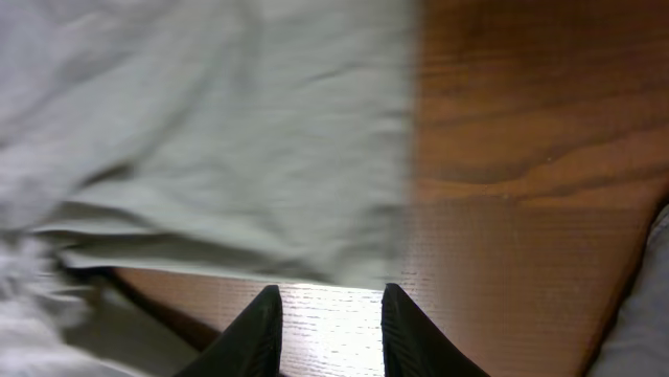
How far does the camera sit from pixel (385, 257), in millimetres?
About 223 mm from the camera.
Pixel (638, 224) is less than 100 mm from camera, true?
No
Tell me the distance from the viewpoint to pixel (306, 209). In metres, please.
Somewhere near 0.230 m.
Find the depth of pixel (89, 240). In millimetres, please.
It's 275 mm away.
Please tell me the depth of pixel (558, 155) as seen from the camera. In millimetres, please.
190 mm.
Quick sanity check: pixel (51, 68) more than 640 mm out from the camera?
No
